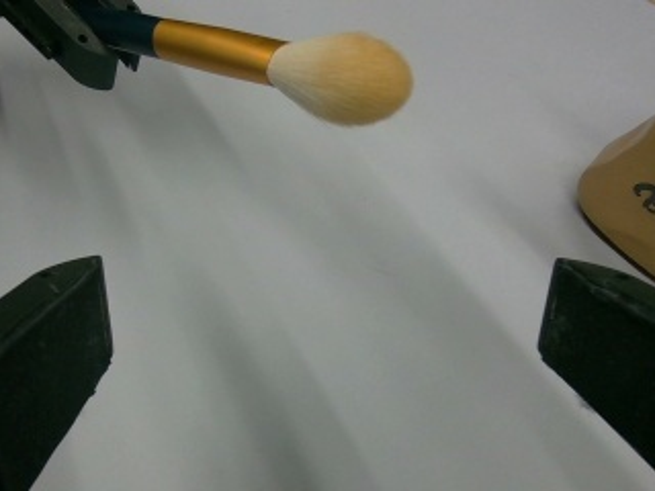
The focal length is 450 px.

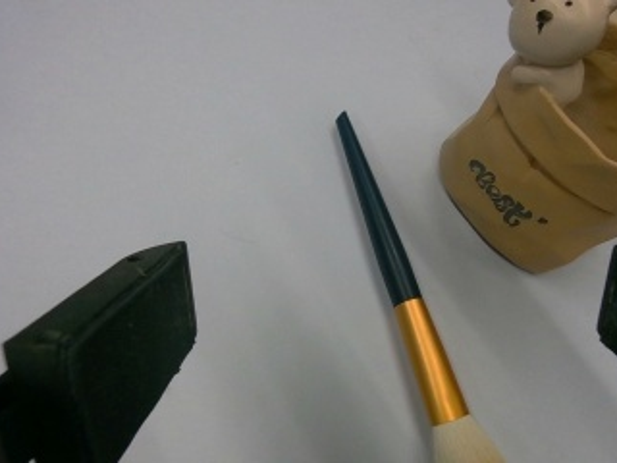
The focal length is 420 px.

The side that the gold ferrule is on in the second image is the right.
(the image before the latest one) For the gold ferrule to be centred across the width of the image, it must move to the right.
